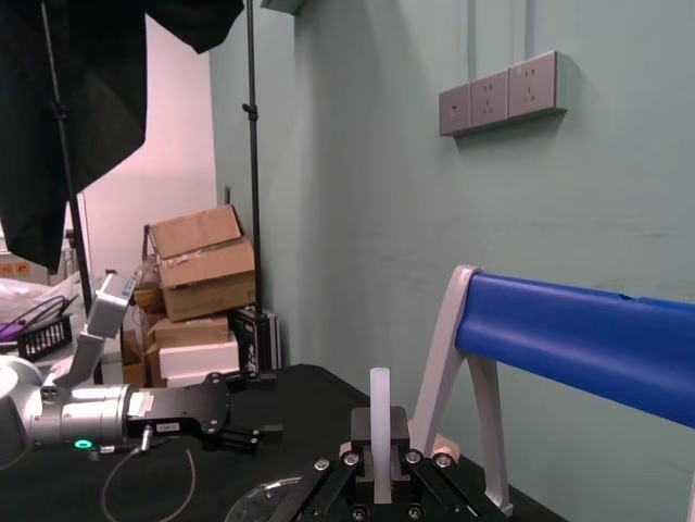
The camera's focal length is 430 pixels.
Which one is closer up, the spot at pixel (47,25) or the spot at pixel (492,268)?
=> The spot at pixel (492,268) is in front.
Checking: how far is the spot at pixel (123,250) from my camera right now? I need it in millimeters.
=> Close to 2398 millimeters.
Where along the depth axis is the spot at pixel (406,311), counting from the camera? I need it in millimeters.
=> Maybe 1087 millimeters.
